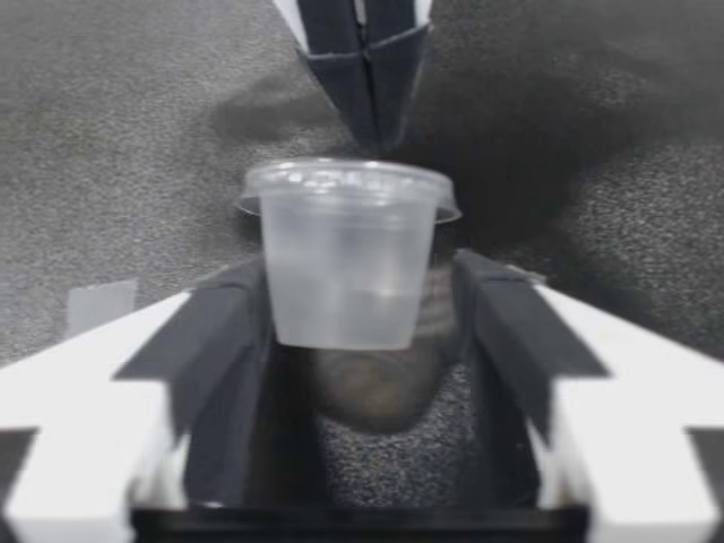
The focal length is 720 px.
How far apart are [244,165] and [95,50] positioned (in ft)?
0.214

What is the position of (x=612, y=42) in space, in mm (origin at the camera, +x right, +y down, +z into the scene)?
(60, -57, 170)

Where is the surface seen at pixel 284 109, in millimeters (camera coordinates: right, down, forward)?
(-19, -43, 181)

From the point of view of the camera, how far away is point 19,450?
6.1cm

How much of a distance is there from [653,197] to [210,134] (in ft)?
0.348

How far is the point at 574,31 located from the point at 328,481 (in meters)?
0.120

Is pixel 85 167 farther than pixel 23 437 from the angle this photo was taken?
Yes

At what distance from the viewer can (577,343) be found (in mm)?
79

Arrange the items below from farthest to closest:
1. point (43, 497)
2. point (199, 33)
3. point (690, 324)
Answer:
point (199, 33), point (690, 324), point (43, 497)

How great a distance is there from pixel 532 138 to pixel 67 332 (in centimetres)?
11.6

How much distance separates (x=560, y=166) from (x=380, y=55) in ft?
0.168

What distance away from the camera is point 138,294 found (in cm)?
16.8

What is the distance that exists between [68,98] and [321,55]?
3.88 inches

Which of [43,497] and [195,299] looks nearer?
[43,497]

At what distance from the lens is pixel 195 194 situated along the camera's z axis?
0.578 ft

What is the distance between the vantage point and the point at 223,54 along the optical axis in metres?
0.193

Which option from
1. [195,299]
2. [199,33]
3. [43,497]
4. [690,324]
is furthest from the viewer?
[199,33]

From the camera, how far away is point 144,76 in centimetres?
19.6

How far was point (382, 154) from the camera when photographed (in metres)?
0.171

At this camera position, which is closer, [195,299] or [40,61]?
[195,299]

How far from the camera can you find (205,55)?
19.4 cm

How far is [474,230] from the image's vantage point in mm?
158

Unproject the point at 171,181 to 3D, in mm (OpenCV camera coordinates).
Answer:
(-47, -25, 179)
